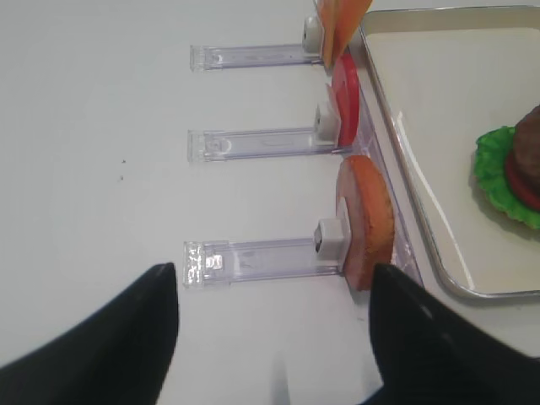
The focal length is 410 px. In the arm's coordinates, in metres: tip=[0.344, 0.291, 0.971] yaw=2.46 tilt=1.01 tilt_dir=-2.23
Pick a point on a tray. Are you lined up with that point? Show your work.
Tray: at (454, 72)
Spot straight below the gripper: (281, 398)
Gap right in the image ≈ 0.195 m
Gap up in the image ≈ 0.312 m
Image right, in the arm's axes = (cos(yaw), sin(yaw)) = (cos(2.46), sin(2.46)) = (-0.777, 0.630)
Image up, in the arm's axes = (-sin(yaw), cos(yaw)) = (-0.630, -0.777)
Move = gap right · image right + gap up · image up = 0.195 · (-0.777, 0.630) + 0.312 · (-0.630, -0.777) = (-0.348, -0.120) m
New position = tip + move = (0.344, 0.291) + (-0.348, -0.120) = (-0.004, 0.171) m
Distance to move = √((-0.348)² + (-0.120)²) = 0.368 m
Lined up (within 0.02 m)? 0.368 ≥ 0.02, so no
